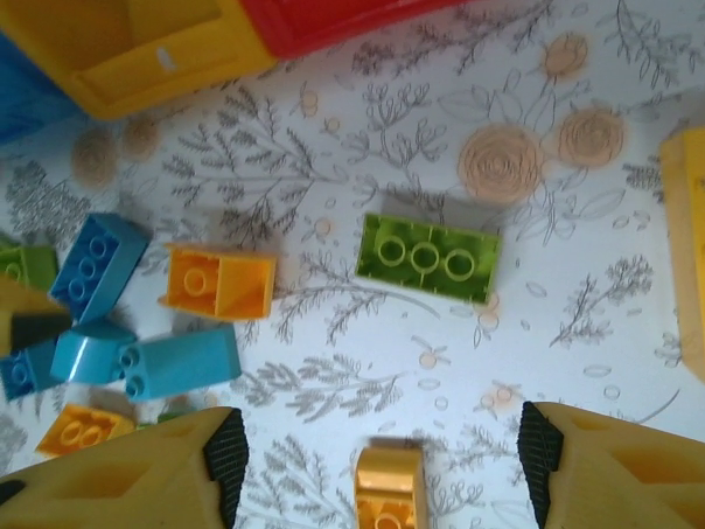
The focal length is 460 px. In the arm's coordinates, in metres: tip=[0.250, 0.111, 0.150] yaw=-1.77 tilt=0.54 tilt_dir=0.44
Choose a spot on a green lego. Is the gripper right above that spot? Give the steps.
Green lego: at (434, 258)
Going straight down, the gripper lands at: (474, 320)
Gap right in the picture ≈ -0.015 m
Gap up in the picture ≈ 0.031 m
Picture right, in the arm's axes = (cos(yaw), sin(yaw)) = (cos(-1.77), sin(-1.77)) = (-0.198, -0.980)
Picture up, in the arm's axes = (-sin(yaw), cos(yaw)) = (0.980, -0.198)
Move = gap right · picture right + gap up · picture up = -0.015 · (-0.198, -0.980) + 0.031 · (0.980, -0.198) = (0.033, 0.009) m
New position = tip + move = (0.250, 0.111) + (0.033, 0.009) = (0.283, 0.120) m
Distance to move = √(0.033² + 0.009²) = 0.034 m
Lined up (within 0.02 m)? 0.034 ≥ 0.02, so no
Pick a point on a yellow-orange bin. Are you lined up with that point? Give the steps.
Yellow-orange bin: at (65, 23)
Going straight down, the gripper lands at: (474, 320)
Gap right in the picture ≈ -0.201 m
Gap up in the picture ≈ 0.156 m
Picture right, in the arm's axes = (cos(yaw), sin(yaw)) = (cos(-1.77), sin(-1.77)) = (-0.198, -0.980)
Picture up, in the arm's axes = (-sin(yaw), cos(yaw)) = (0.980, -0.198)
Move = gap right · picture right + gap up · picture up = -0.201 · (-0.198, -0.980) + 0.156 · (0.980, -0.198) = (0.193, 0.166) m
New position = tip + move = (0.250, 0.111) + (0.193, 0.166) = (0.443, 0.277) m
Distance to move = √(0.193² + 0.166²) = 0.255 m
Lined up (within 0.02 m)? 0.255 ≥ 0.02, so no
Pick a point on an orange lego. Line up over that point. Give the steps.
Orange lego: at (218, 284)
Going straight down, the gripper lands at: (474, 320)
Gap right in the picture ≈ -0.116 m
Gap up in the picture ≈ 0.019 m
Picture right, in the arm's axes = (cos(yaw), sin(yaw)) = (cos(-1.77), sin(-1.77)) = (-0.198, -0.980)
Picture up, in the arm's axes = (-sin(yaw), cos(yaw)) = (0.980, -0.198)
Move = gap right · picture right + gap up · picture up = -0.116 · (-0.198, -0.980) + 0.019 · (0.980, -0.198) = (0.042, 0.110) m
New position = tip + move = (0.250, 0.111) + (0.042, 0.110) = (0.292, 0.221) m
Distance to move = √(0.042² + 0.110²) = 0.118 m
Already lined up (within 0.02 m)? 0.118 ≥ 0.02, so no
